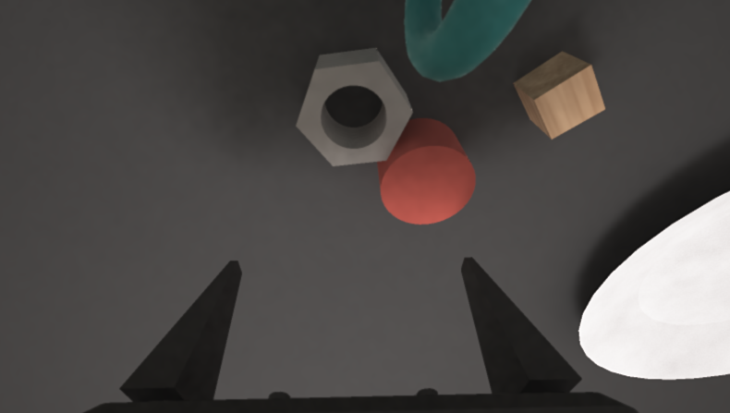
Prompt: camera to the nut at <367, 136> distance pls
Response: Estimated at 13.7 cm.

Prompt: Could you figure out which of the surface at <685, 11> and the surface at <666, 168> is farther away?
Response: It's the surface at <666, 168>.

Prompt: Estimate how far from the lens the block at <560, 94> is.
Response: Somewhere near 12.1 cm.

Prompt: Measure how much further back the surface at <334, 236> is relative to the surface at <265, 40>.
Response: By about 6.2 cm.

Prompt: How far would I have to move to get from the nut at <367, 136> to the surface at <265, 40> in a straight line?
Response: Roughly 5.3 cm in a straight line.

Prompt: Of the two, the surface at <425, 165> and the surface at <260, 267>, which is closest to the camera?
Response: Should be the surface at <425, 165>.

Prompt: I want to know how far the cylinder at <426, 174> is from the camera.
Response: About 13.2 cm from the camera.

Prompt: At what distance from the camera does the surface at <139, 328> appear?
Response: It's 23.7 cm away.

